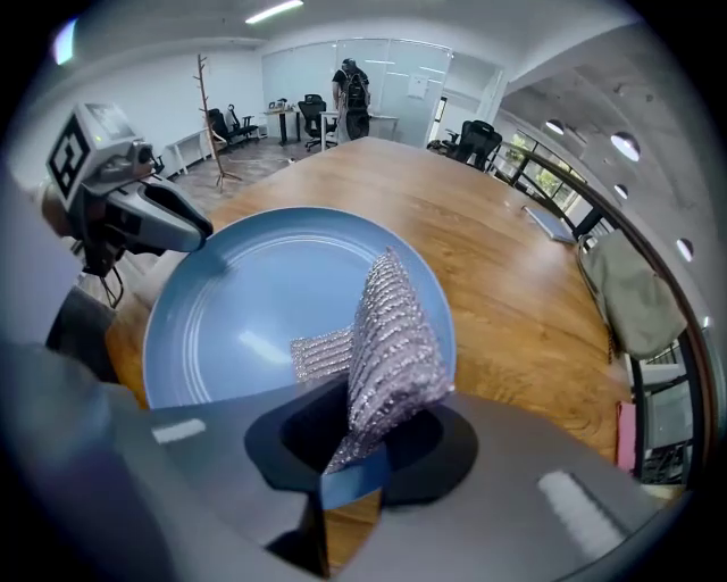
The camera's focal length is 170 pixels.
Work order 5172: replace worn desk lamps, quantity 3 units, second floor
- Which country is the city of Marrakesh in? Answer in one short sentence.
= Marrakesh is in Morocco.
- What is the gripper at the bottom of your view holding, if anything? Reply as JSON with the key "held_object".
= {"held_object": "silvery, ribbed scrubbing cloth"}
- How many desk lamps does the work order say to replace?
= 3 units
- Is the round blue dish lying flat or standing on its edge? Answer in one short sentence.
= It is lying flat, facing up.
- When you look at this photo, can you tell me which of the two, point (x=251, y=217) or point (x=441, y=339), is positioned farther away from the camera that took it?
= point (x=251, y=217)
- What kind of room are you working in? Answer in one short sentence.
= It looks like an office with desks and swivel chairs.
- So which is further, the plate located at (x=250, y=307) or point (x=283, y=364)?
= plate located at (x=250, y=307)
